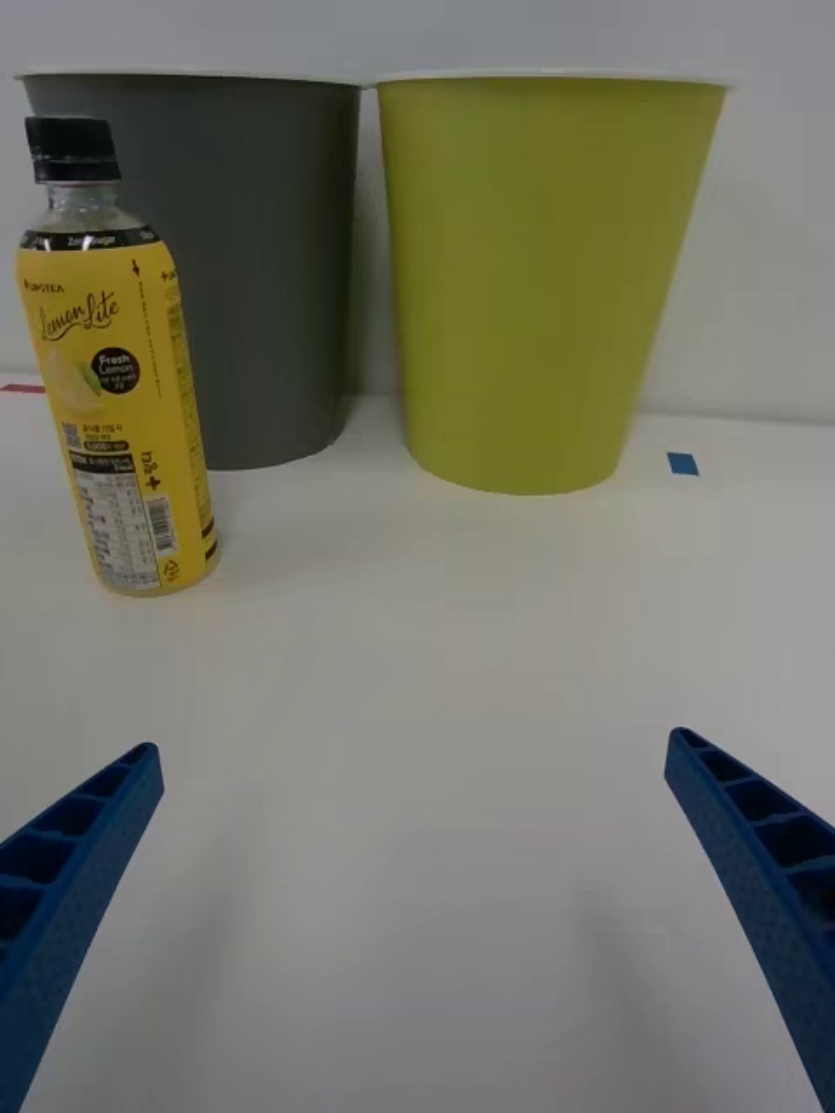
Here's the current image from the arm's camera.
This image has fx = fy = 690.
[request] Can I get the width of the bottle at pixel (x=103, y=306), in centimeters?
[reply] 6.2cm
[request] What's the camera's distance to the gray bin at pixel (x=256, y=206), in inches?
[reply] 15.0in
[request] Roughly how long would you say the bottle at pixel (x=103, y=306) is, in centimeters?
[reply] 20.3cm
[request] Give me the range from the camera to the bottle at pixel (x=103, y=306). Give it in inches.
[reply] 10.6in
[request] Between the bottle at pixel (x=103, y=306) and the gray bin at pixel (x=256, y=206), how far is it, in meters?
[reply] 0.151m
